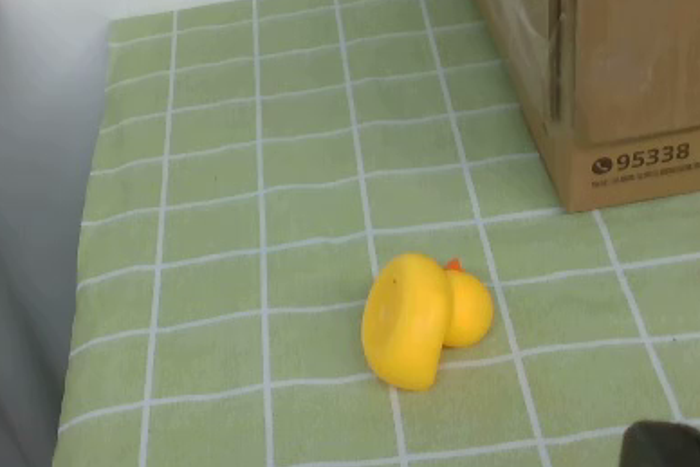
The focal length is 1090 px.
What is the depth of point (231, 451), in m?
0.400
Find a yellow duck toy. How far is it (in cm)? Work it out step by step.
Position in the image: (424, 305)
Edges: (370, 366), (465, 271)
Size in pixels = √((465 − 370)² + (366 − 271)²) = 134 px
True size ≈ 5.1 cm
Depth = focal length × true size ÷ size in pixels = 1090 × 5.1 ÷ 134 = 41.5 cm
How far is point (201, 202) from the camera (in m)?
0.516
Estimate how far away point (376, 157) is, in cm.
52.1
